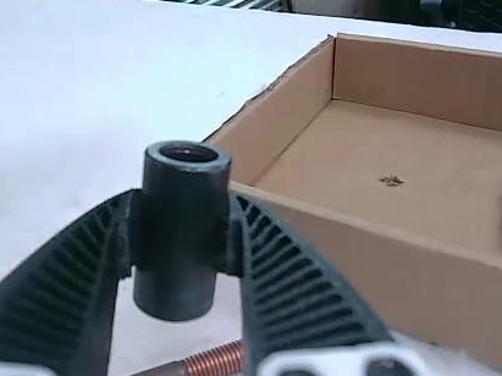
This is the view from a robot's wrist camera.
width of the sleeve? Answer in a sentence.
I'd estimate 2.1 centimeters.
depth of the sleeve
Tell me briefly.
11.0 centimeters or so.
